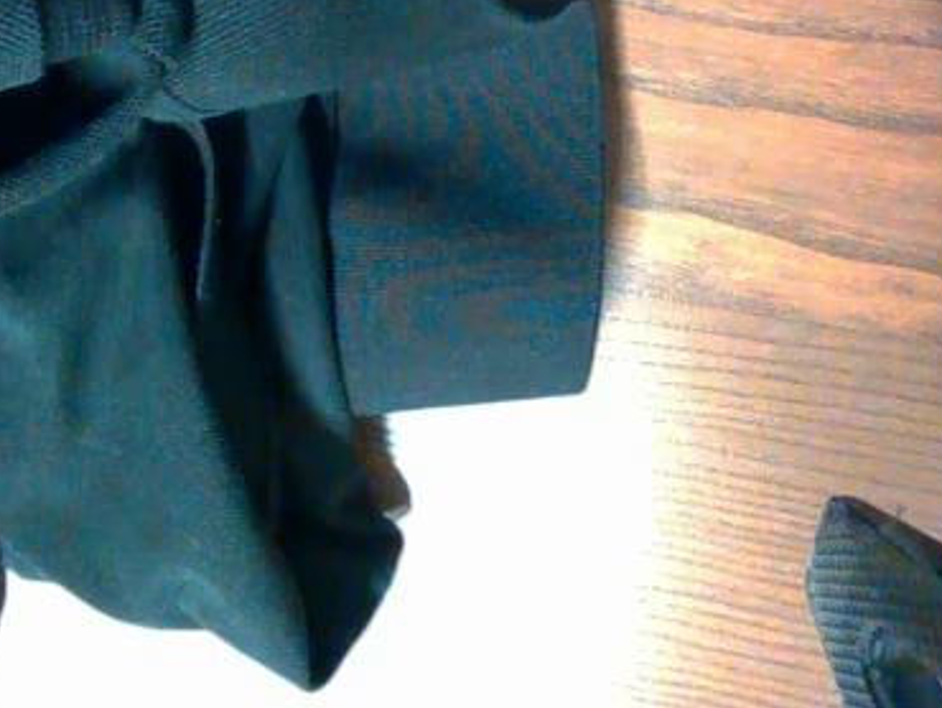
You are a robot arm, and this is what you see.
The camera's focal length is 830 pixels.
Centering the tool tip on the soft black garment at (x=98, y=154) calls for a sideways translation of 48 millimetres left.
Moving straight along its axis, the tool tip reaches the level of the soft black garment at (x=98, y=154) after 55 millimetres.
